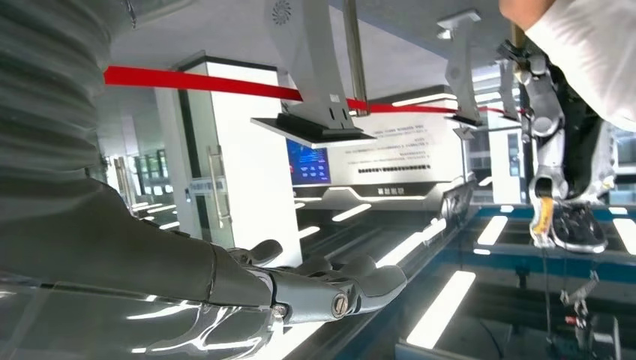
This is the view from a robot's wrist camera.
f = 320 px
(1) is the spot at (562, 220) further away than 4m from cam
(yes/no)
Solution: no
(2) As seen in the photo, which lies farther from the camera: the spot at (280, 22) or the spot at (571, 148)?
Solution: the spot at (571, 148)
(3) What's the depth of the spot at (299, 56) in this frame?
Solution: 1.23m
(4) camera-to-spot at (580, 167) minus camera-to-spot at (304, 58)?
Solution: 0.25m
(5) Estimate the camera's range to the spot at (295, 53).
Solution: 1.24m
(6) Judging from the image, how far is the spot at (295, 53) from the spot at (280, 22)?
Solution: 0.14m
